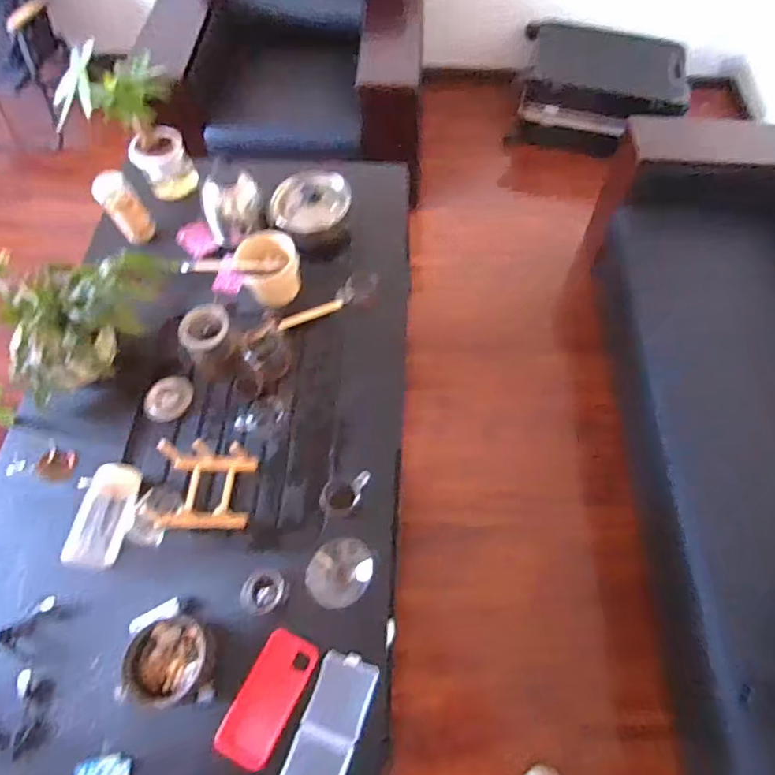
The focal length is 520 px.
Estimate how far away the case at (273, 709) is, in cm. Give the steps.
Edge pixels: (299, 636), (233, 764)
Real size ≈ 21.0 cm
Size in pixels = sqrt((299 - 233)^2 + (764 - 636)^2) = 144 px
Depth = focal length * real size / size in pixels = 520 * 21.0 / 144 = 75.8 cm
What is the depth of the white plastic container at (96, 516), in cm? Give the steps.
Edge pixels: (126, 464), (84, 569)
Real size ≈ 18.2 cm
Size in pixels = sqrt((126 - 84)^2 + (569 - 464)^2) = 113 px
Depth = focal length * real size / size in pixels = 520 * 18.2 / 113 = 83.8 cm
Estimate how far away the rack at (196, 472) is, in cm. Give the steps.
Edge pixels: (144, 513), (246, 513)
Real size ≈ 17.0 cm
Size in pixels = 246 - 144 = 102 px
Depth = focal length * real size / size in pixels = 520 * 17.0 / 102 = 86.7 cm
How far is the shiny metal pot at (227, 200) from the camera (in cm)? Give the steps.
Edge pixels: (227, 164), (227, 250)
Real size ≈ 18.5 cm
Size in pixels = 250 - 164 = 86 px
Depth = focal length * real size / size in pixels = 520 * 18.5 / 86 = 111.9 cm
